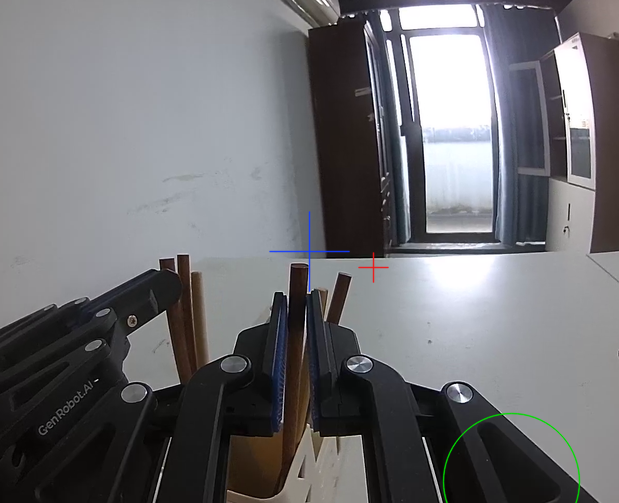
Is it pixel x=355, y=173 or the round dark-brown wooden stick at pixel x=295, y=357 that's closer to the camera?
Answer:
the round dark-brown wooden stick at pixel x=295, y=357
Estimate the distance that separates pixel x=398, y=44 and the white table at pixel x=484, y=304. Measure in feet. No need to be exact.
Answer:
about 9 feet
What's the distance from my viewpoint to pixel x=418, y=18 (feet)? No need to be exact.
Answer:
about 7 feet
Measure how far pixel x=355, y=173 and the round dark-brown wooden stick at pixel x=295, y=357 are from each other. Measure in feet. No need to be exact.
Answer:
about 6 feet
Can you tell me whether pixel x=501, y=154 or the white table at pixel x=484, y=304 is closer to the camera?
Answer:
the white table at pixel x=484, y=304
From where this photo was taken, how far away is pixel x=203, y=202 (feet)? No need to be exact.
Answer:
about 3 feet
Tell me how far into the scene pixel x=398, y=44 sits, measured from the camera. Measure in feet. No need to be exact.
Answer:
about 8 feet
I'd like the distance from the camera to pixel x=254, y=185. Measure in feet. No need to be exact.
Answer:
about 4 feet
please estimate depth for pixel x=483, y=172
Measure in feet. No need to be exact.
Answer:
about 8 feet
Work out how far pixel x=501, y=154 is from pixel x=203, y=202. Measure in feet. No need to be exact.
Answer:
about 8 feet
